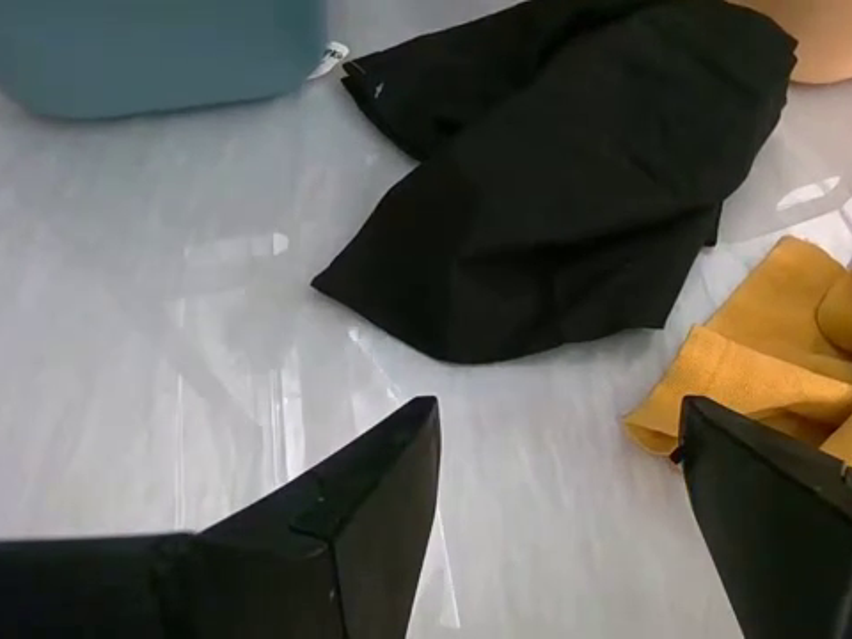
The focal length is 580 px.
Aiming the tool tip at the blue bin at (x=87, y=59) without moving forward requires nineteen centimetres to the left and seven centimetres up.
The axial distance from the jaws to the blue bin at (x=87, y=59) is sixteen centimetres.
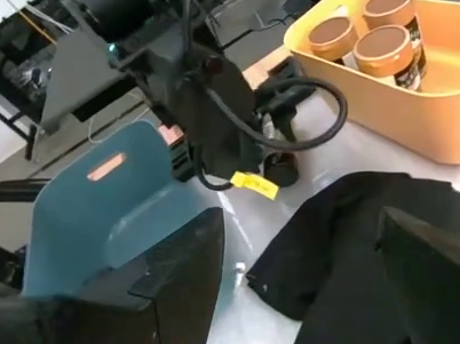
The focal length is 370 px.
Aiming the tool tip at the spice jar at (x=383, y=49) without moving forward requires ten centimetres to the right and three centimetres up.
The axial distance from the jaws to the spice jar at (x=383, y=49) is thirty centimetres.
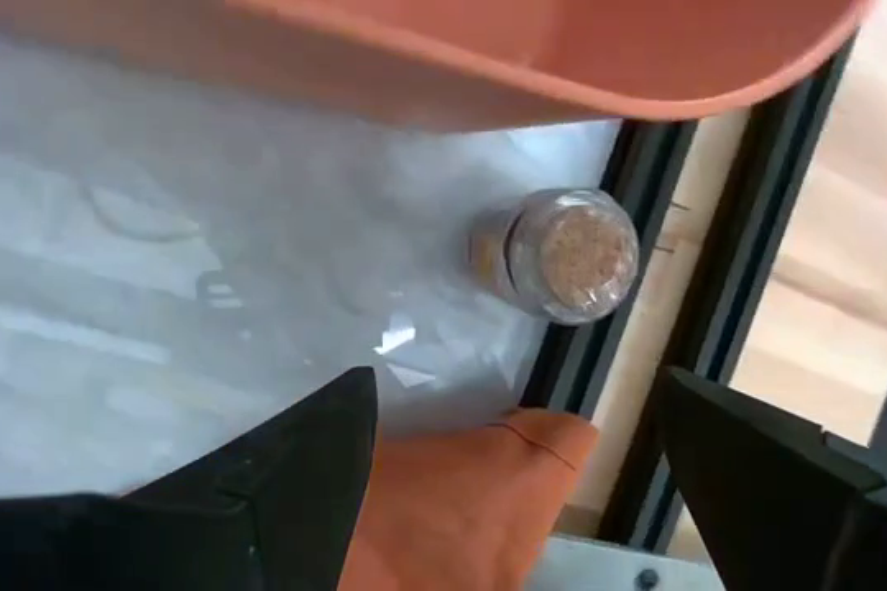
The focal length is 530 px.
The axial distance from the jaws to the spice jar at (x=554, y=260) is five centimetres.
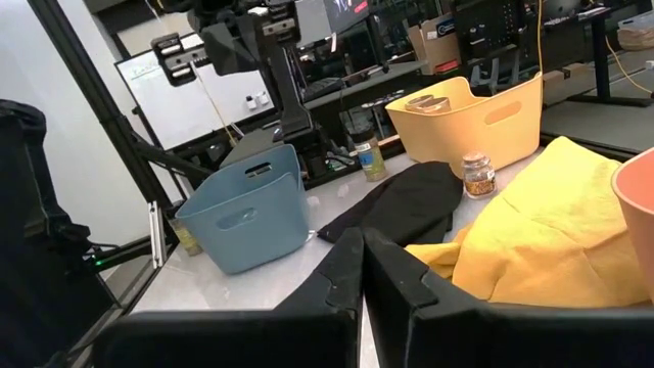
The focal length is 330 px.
The axial distance from the jaws to the blue bin at (x=241, y=214) is thirty-two centimetres.
